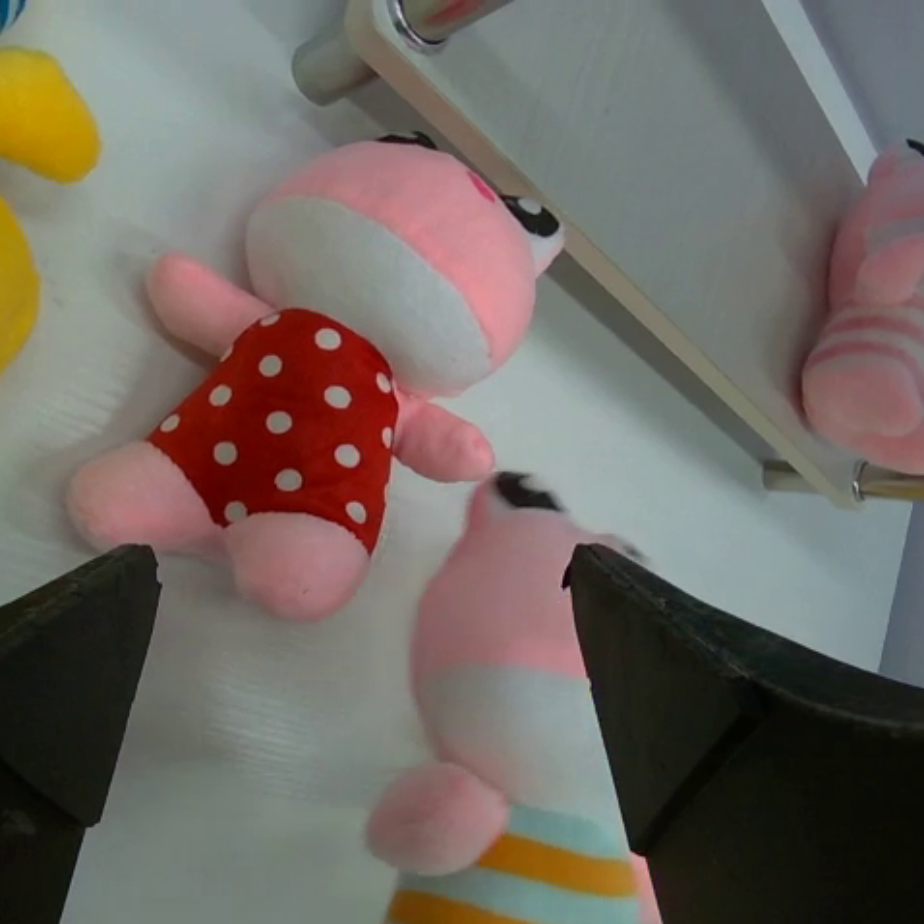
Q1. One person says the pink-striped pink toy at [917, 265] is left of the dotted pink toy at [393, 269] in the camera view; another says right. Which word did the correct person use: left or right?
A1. right

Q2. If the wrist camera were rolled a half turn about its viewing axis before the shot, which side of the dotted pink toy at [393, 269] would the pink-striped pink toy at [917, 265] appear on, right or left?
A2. left

